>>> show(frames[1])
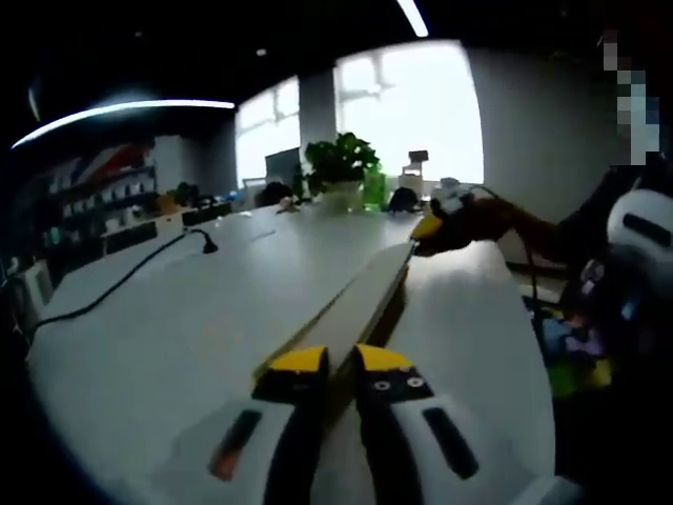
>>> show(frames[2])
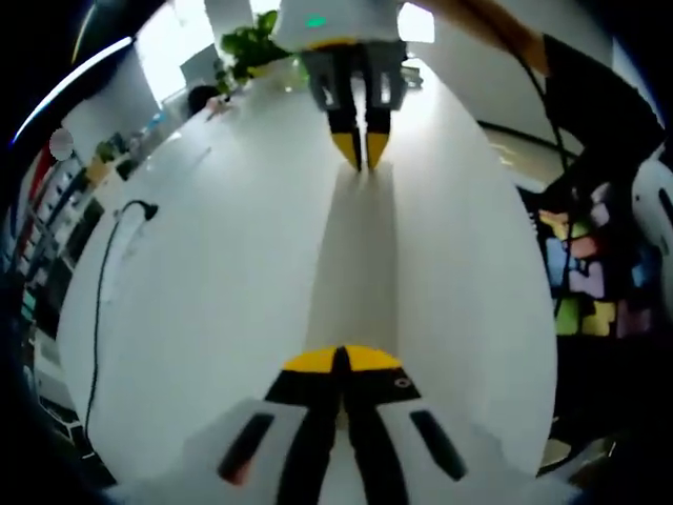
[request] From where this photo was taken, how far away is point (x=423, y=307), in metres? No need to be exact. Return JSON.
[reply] {"result_m": 0.15}
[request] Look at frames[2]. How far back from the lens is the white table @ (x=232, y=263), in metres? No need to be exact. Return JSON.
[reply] {"result_m": 0.20}
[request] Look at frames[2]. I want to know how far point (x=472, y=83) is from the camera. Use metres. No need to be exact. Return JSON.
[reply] {"result_m": 1.41}
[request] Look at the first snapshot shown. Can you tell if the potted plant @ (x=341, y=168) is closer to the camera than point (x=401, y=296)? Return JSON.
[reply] {"result": false}
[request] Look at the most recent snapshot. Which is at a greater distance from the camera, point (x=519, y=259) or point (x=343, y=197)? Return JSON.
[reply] {"result": "point (x=343, y=197)"}
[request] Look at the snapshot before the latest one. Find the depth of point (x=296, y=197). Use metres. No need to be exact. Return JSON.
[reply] {"result_m": 1.07}
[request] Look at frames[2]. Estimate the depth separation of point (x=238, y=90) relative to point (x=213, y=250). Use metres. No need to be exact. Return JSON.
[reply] {"result_m": 0.61}
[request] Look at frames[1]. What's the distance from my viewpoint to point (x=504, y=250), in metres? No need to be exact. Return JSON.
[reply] {"result_m": 1.97}
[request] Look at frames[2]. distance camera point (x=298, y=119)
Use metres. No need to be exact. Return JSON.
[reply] {"result_m": 0.39}
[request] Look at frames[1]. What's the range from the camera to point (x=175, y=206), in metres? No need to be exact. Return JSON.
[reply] {"result_m": 2.19}
